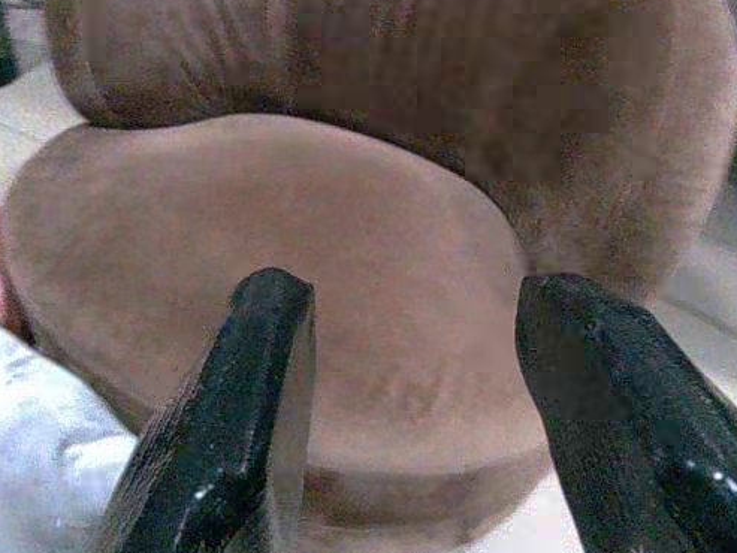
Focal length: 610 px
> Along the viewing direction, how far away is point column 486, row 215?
About 74.4 cm.
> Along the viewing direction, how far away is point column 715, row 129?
About 51.9 cm.
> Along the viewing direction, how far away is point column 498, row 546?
About 81.8 cm.
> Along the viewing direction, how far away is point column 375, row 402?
About 53.0 cm.
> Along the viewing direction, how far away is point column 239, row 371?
About 6.8 cm.
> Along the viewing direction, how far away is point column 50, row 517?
About 48.7 cm.
